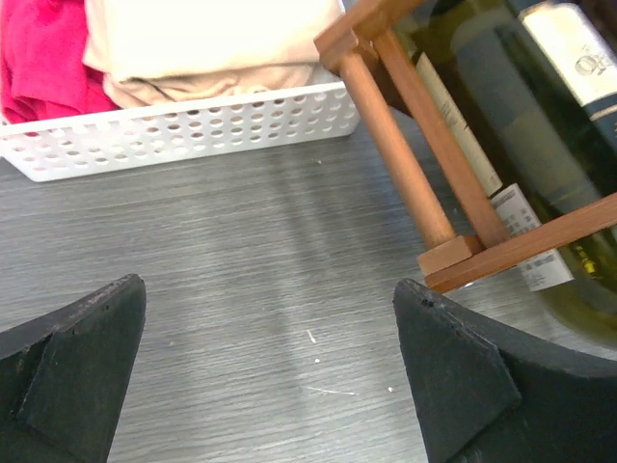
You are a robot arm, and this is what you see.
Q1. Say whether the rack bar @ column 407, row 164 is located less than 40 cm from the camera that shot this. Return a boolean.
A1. true

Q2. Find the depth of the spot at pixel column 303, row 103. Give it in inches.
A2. 11.7 in

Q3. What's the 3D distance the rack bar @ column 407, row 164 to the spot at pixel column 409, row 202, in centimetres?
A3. 1.6 cm

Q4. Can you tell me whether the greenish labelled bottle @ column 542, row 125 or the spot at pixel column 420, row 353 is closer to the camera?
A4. the spot at pixel column 420, row 353

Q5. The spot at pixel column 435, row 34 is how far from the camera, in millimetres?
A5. 207 mm

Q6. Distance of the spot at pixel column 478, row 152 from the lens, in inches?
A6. 7.8 in

